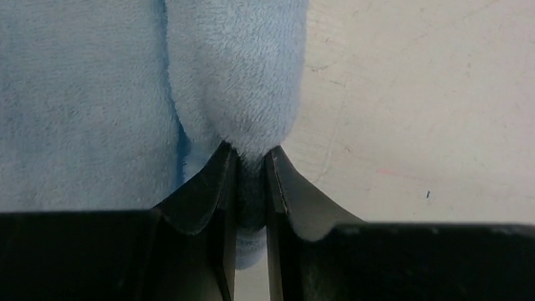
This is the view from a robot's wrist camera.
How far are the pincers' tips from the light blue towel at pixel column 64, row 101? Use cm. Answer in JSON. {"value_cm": 7.8}
